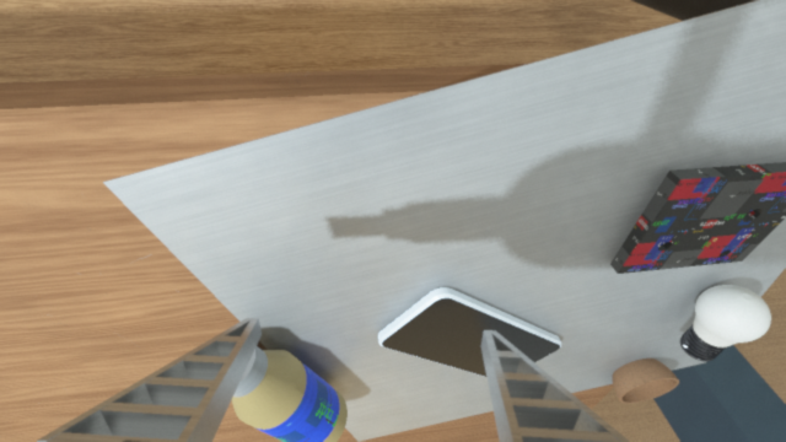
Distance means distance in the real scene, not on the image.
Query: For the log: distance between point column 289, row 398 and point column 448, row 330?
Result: ~11.4 cm
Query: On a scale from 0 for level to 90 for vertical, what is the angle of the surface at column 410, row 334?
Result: ~0°
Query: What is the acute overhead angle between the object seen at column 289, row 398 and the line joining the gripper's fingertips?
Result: ~70°
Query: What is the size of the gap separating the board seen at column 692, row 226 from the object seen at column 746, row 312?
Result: ~2.9 cm
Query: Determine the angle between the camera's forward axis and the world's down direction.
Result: ~43°
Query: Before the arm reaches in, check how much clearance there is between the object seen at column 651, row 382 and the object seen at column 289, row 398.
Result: ~26.9 cm
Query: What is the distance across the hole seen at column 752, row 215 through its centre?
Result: ~1.1 cm
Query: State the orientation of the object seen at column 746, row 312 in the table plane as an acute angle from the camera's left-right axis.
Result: ~85°
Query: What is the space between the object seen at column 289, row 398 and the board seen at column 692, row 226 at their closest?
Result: ~21.7 cm
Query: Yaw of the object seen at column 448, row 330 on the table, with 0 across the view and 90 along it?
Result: ~40°
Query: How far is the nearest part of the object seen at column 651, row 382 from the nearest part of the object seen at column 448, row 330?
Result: ~11.2 cm
